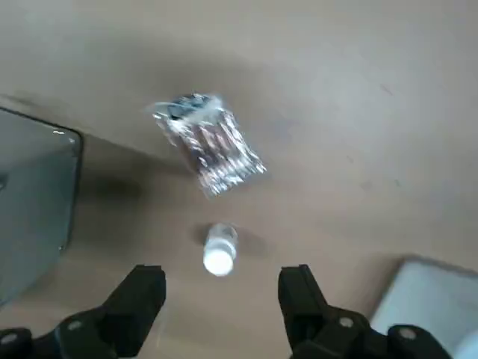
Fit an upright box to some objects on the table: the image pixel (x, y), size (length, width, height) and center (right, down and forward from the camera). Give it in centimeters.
- small white bottle: [219, 248], [3.4, 3.0, 6.3], [-2.1, 7.4, 32.5] cm

